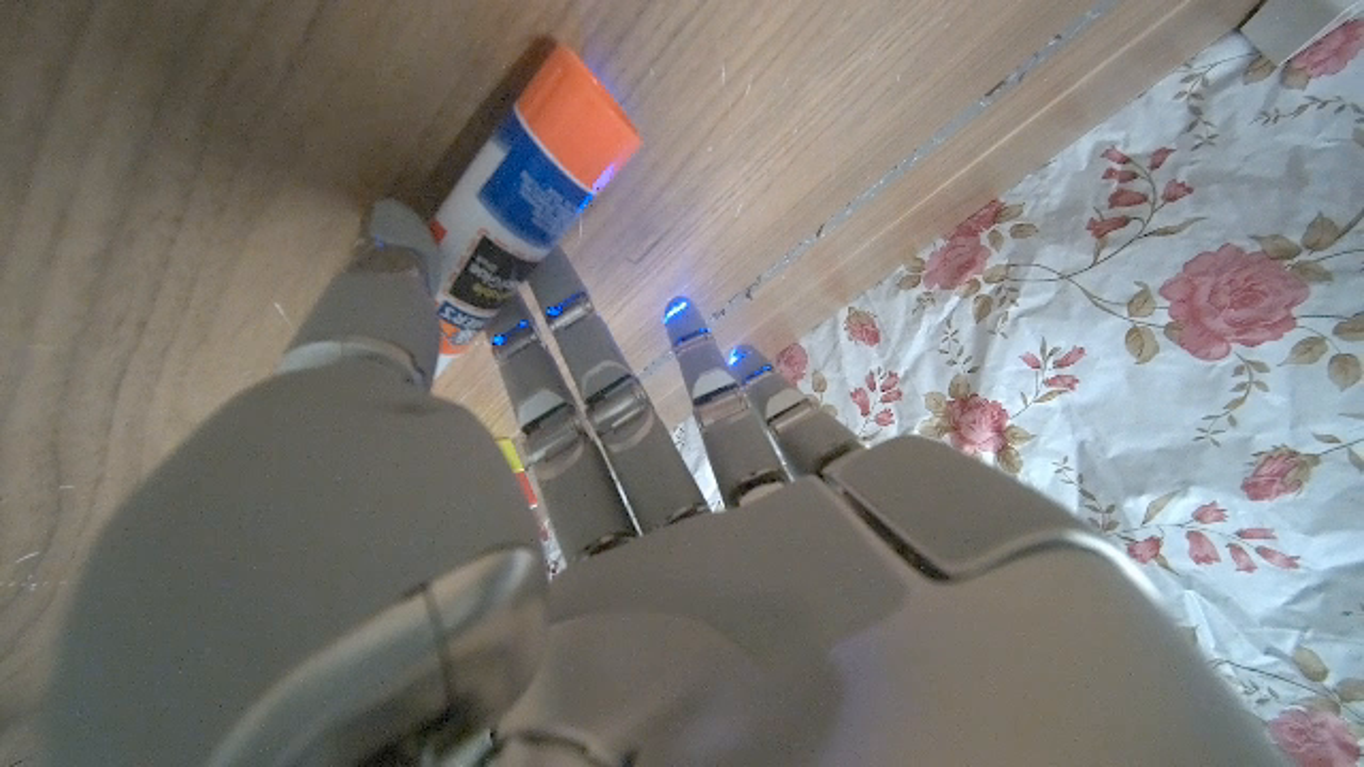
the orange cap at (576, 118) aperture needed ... 0.02 meters
